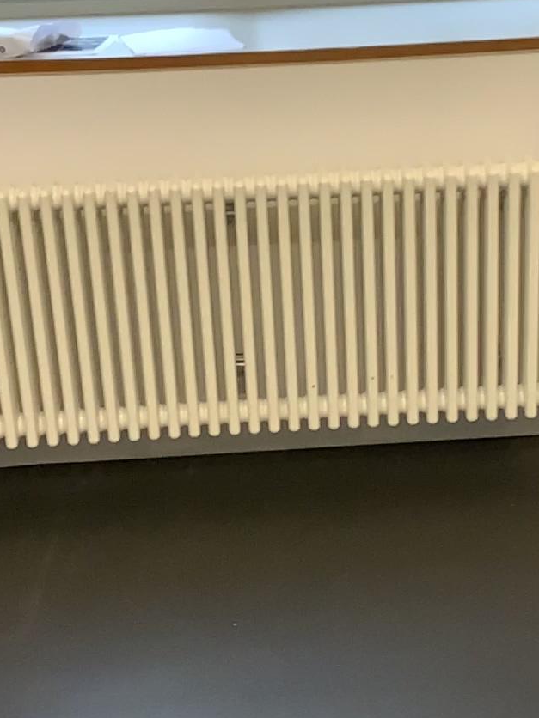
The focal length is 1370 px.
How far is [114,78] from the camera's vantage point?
9.82ft

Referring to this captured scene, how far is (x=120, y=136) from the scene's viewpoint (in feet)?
9.98

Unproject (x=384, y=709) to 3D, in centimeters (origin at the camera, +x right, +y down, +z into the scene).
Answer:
(20, 60, 235)

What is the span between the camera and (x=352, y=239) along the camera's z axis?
3.02 metres

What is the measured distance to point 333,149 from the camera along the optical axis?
120 inches

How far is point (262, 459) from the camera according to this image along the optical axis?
3.27m

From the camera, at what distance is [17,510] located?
3105 mm

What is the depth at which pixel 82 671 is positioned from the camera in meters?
2.51

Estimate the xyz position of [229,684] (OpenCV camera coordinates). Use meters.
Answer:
(-0.07, 0.58, 2.45)

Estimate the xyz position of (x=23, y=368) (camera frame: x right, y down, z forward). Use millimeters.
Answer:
(-548, 21, 3089)

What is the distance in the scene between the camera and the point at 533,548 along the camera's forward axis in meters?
2.83

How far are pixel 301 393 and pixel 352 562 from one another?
467mm

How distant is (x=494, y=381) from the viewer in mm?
3200
